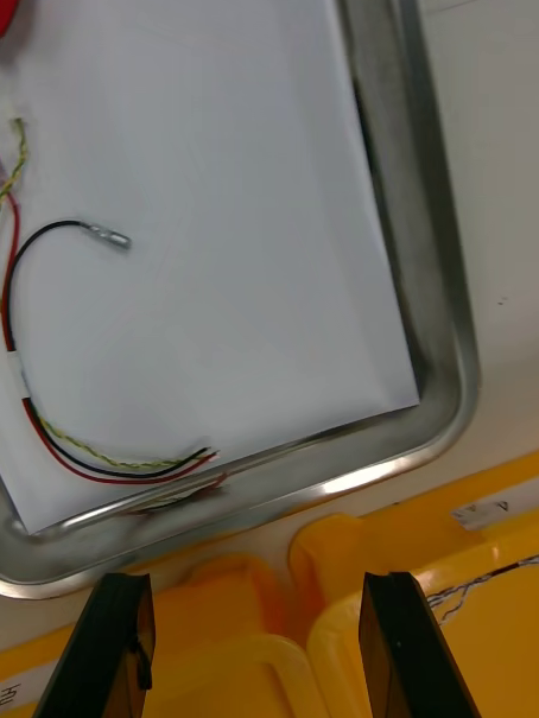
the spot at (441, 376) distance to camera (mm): 236
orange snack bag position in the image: Not in this picture.
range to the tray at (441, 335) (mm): 226
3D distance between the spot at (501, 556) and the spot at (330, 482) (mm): 81
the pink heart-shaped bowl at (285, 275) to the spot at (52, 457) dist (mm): Pink heart-shaped bowl not visible.
